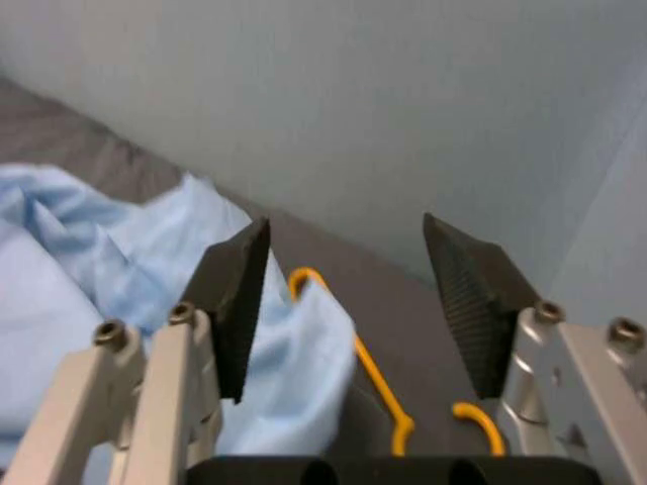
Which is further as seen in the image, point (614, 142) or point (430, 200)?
point (430, 200)

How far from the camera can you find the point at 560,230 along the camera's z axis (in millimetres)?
411

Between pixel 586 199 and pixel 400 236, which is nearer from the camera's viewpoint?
pixel 586 199

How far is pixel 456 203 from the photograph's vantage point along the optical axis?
1.548 feet

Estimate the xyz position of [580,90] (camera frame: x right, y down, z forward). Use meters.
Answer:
(0.287, -0.127, 0.359)

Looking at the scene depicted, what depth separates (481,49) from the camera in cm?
39.4

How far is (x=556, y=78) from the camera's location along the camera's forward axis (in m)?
0.367

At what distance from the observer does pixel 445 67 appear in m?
0.421

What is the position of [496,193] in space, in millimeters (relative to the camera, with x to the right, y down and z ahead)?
(237, -51, 439)

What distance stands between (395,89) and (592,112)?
0.743ft

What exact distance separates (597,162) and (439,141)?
6.96 inches

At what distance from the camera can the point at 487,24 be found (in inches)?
15.11

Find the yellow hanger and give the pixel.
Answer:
(377, 375)

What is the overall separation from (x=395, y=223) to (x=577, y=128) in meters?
0.247

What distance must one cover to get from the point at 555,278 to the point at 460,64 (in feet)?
0.811

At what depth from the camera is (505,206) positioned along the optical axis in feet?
1.437

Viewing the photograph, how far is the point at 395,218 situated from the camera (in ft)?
1.741
